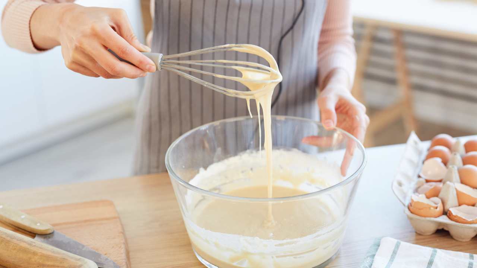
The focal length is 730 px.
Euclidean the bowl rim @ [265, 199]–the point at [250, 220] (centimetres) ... 7.5
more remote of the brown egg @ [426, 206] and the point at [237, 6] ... point at [237, 6]
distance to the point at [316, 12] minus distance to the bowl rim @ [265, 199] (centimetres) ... 34.7
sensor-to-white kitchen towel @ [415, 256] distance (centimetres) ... 86.3
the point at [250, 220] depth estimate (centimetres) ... 87.1
